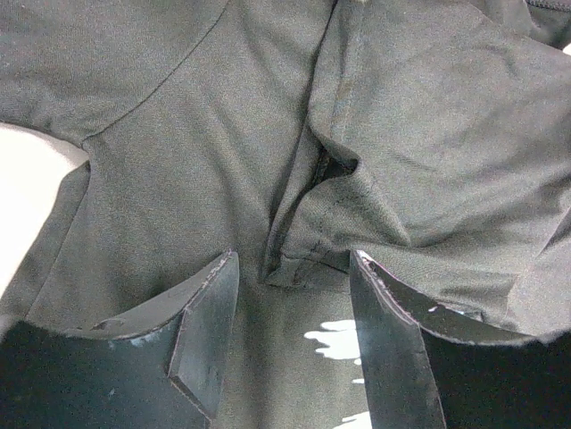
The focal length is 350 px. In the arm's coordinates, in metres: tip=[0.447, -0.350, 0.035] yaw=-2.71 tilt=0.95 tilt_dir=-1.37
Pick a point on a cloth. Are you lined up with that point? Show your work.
Cloth: at (290, 133)
Going straight down, the gripper lands at: (289, 259)
Gap right in the image ≈ 0.000 m
Gap up in the image ≈ 0.056 m
Image right, in the arm's axes = (cos(yaw), sin(yaw)) = (cos(-2.71), sin(-2.71)) = (-0.908, -0.418)
Image up, in the arm's axes = (-sin(yaw), cos(yaw)) = (0.418, -0.908)
Move = gap right · image right + gap up · image up = 0.000 · (-0.908, -0.418) + 0.056 · (0.418, -0.908) = (0.023, -0.051) m
Goal = tip + move = (0.447, -0.350) + (0.023, -0.051) = (0.470, -0.401) m
Distance to move = √(0.023² + (-0.051)²) = 0.056 m
Lined up (within 0.02 m)? 0.056 ≥ 0.02, so no
